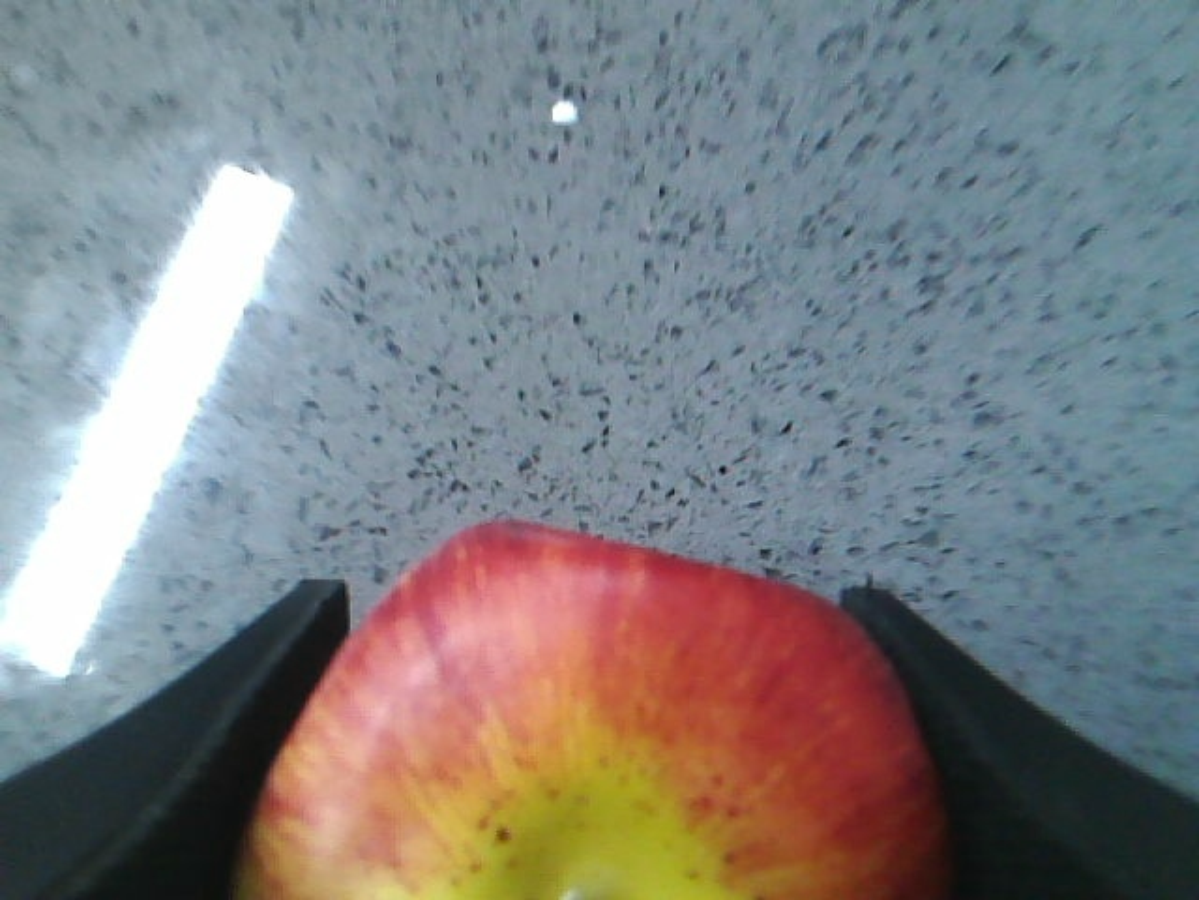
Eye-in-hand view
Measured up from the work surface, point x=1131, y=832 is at 10 cm.
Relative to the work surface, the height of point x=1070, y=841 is 10 cm.
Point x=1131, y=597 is 0 cm above the work surface.
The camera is 17 cm above the work surface.
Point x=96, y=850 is 10 cm above the work surface.
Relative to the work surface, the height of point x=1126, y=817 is 10 cm.
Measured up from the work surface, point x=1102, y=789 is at 9 cm.
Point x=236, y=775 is 8 cm above the work surface.
